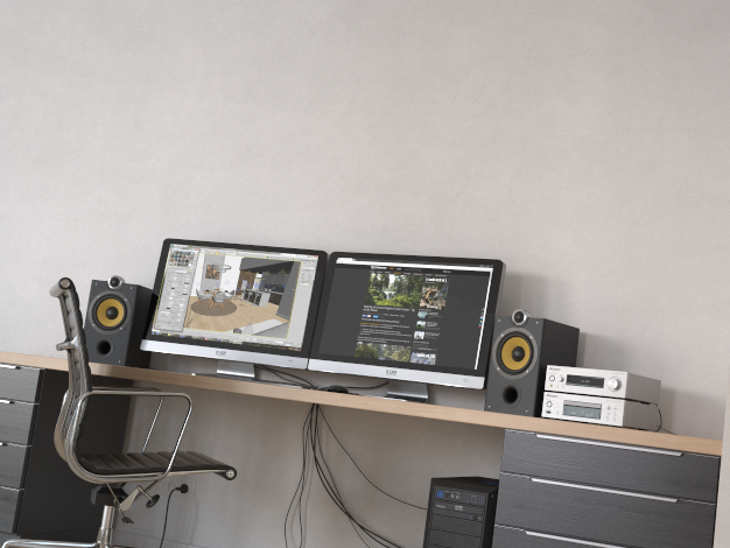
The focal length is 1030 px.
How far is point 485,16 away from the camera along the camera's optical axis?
397 cm

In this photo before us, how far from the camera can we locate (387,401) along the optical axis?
10.6 ft

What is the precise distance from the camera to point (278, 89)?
169 inches

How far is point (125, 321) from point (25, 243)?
917 millimetres

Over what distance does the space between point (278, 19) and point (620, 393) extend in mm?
2204

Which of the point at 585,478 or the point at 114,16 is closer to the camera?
the point at 585,478

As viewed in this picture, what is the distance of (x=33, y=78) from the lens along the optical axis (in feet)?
16.0

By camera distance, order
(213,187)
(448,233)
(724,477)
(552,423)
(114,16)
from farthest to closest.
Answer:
(114,16)
(213,187)
(448,233)
(552,423)
(724,477)

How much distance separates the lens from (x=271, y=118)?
429 cm

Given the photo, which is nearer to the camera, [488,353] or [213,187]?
[488,353]

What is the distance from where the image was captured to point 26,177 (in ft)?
15.7

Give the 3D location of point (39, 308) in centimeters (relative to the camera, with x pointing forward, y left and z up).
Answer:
(463, 143, -15)

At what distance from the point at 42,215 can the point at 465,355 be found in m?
2.19

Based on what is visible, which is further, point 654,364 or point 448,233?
point 448,233

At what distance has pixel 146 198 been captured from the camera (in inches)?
177

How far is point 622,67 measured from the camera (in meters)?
3.70

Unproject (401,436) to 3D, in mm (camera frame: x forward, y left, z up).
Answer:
(3818, -137, -601)

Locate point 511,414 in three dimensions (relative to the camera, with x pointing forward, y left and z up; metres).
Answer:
(3.05, -0.43, -0.42)

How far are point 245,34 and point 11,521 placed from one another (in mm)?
2149

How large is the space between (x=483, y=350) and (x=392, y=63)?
49.8 inches

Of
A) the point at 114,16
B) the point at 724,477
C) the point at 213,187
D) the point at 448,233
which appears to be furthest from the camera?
the point at 114,16

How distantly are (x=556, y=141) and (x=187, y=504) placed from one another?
2025mm

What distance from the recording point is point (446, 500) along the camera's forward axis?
3.31 metres
